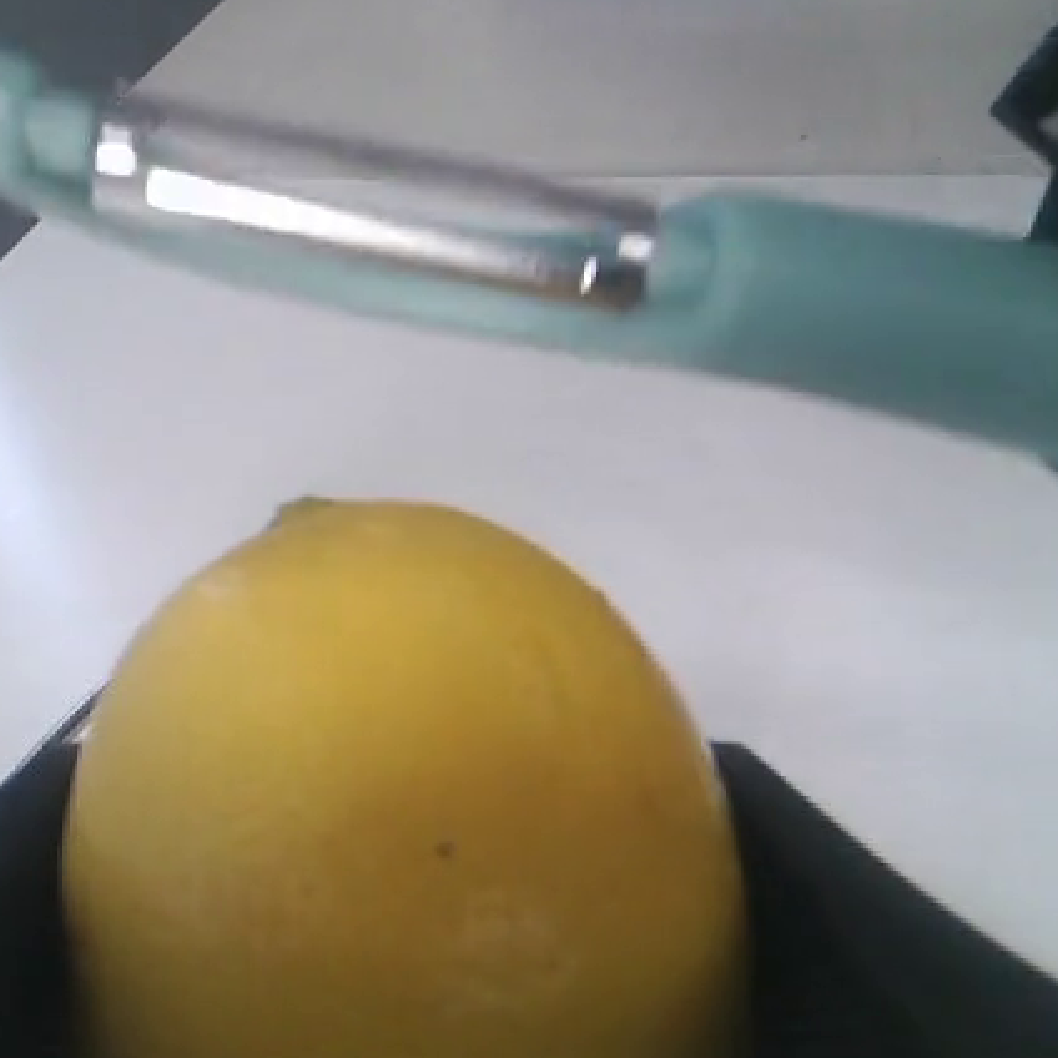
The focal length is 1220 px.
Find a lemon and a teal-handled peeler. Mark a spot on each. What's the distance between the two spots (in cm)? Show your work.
Lemon: pixel (407, 882), depth ≈ 8.2 cm
Teal-handled peeler: pixel (1039, 350), depth ≈ 13.1 cm
Difference in the image plane ≈ 8.0 cm
Depth difference = 13.1 − 8.2 = 4.9 cm
Distance = √(difference in the image plane² + depth difference²) = √(8.0² + 4.9²) = 9.4 cm
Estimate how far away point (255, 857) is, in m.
0.084
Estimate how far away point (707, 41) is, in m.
0.867
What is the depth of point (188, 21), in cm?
113.1
